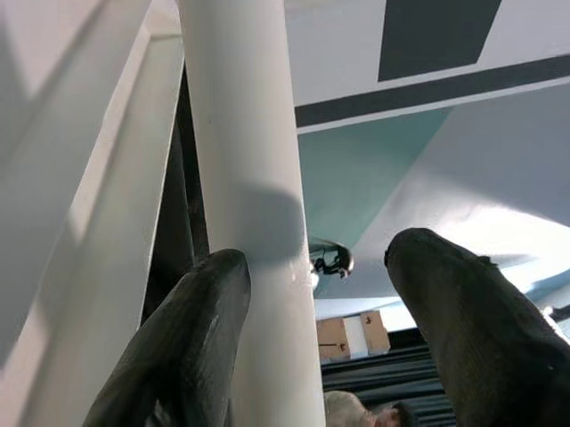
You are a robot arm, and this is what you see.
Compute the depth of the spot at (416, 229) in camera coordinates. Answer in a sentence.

The depth is 10.0cm.

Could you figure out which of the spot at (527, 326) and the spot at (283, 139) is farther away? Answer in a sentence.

It's the spot at (283, 139).

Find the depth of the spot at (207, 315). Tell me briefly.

Depth: 6.8cm.

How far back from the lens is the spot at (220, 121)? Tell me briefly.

10.7cm or so.

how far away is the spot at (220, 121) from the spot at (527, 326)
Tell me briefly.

Around 8.9cm, point to point.

